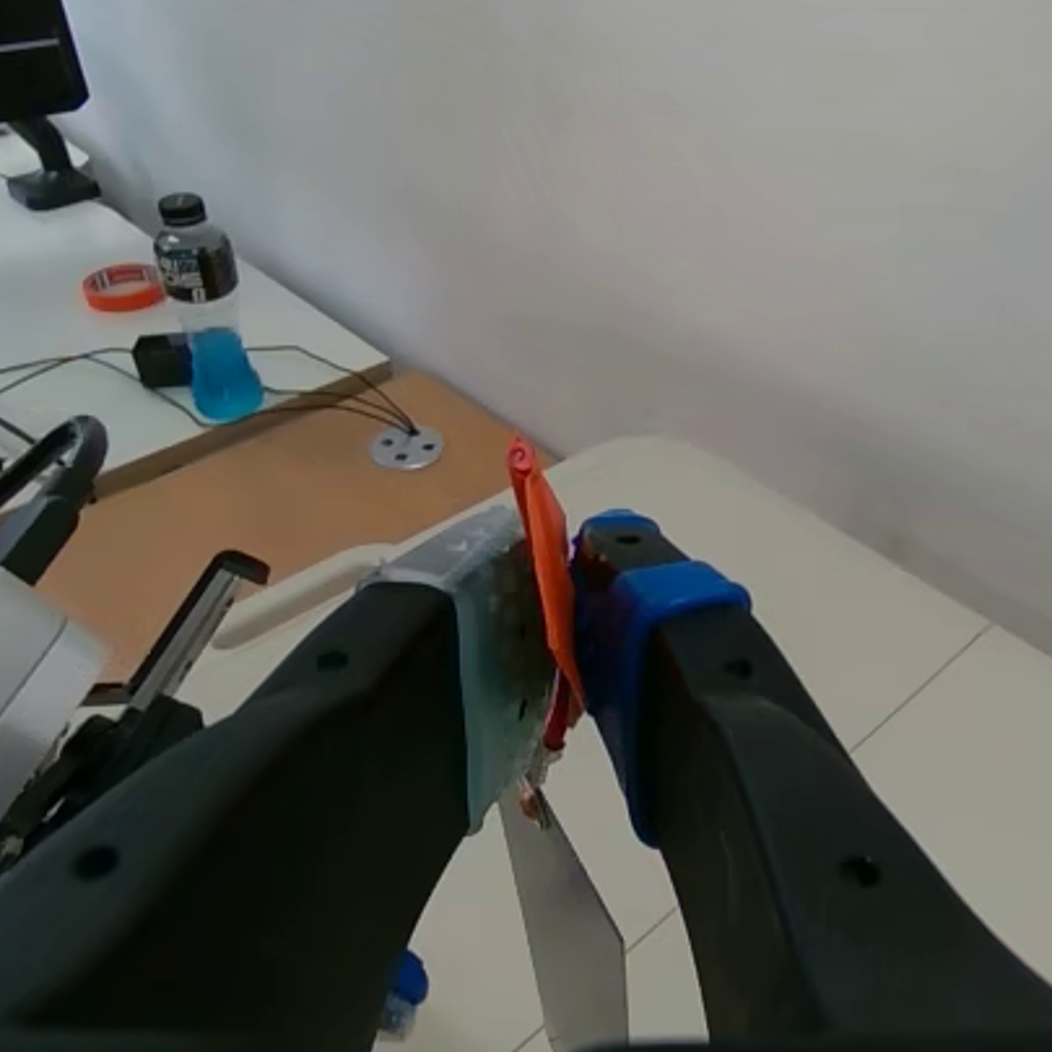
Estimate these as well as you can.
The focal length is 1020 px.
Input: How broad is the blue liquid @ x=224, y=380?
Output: around 61 mm
